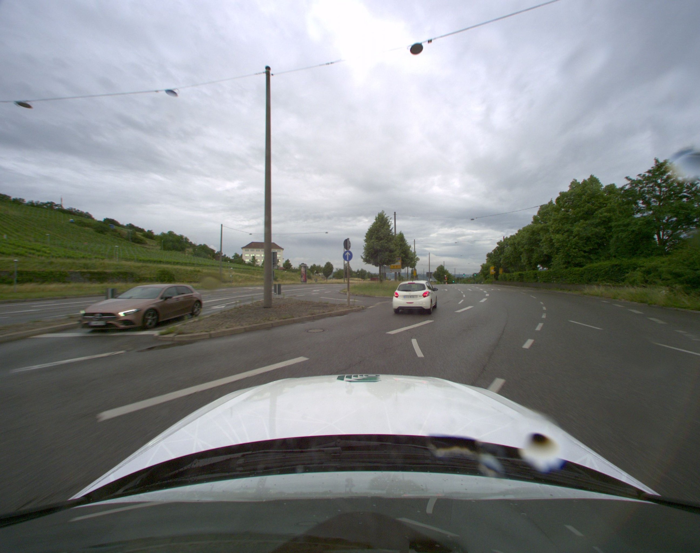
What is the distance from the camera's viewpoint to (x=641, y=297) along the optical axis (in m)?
15.2

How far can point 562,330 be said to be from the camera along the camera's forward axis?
25.0 feet

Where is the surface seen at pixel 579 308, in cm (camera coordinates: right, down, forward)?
(1106, 161, 1291)

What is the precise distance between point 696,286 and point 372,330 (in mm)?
16547

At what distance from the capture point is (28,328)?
25.9ft

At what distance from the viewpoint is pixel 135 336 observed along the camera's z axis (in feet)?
24.2

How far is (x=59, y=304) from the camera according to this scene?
607 inches

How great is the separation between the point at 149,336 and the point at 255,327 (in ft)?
9.19

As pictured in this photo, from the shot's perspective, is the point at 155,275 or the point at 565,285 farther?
the point at 155,275

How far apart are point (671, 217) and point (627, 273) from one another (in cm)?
1162

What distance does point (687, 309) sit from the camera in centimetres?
1173

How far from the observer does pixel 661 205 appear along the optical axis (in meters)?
22.7

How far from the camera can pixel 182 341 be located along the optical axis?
6919 millimetres

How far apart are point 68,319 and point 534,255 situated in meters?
50.1

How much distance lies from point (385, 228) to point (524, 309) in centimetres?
2406

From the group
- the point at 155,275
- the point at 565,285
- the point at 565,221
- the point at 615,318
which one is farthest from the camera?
the point at 155,275

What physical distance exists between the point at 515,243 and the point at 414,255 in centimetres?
1975

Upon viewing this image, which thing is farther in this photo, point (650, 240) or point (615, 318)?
point (650, 240)

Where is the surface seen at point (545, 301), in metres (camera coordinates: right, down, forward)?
(11.70, 1.63, 16.12)

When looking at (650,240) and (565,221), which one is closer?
(650,240)

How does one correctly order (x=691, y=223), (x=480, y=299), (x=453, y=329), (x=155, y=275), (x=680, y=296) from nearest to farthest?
(x=453, y=329)
(x=680, y=296)
(x=480, y=299)
(x=691, y=223)
(x=155, y=275)

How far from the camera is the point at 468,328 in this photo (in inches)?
312

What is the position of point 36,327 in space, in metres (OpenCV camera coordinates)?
(-9.65, 1.58, 7.94)
